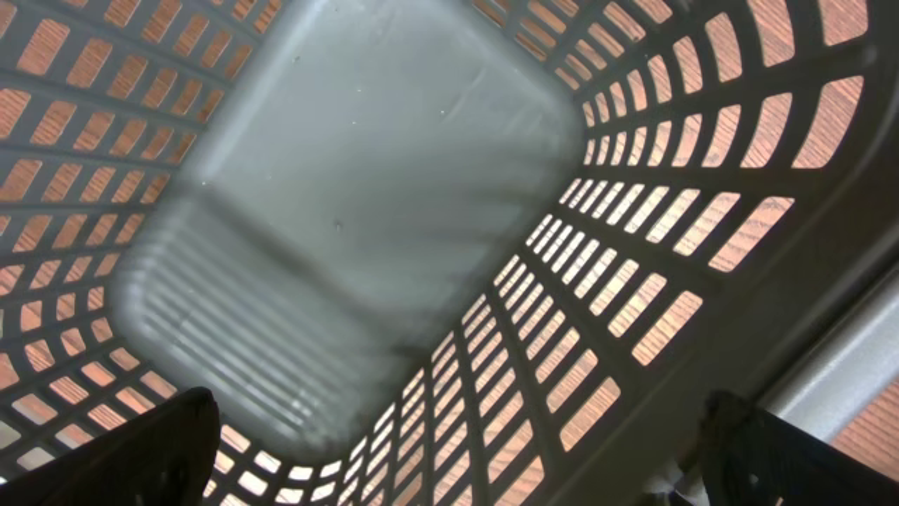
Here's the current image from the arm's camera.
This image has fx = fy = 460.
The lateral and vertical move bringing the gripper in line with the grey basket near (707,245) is 3 in to the right and 0 in up.
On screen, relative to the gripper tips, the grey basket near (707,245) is higher.
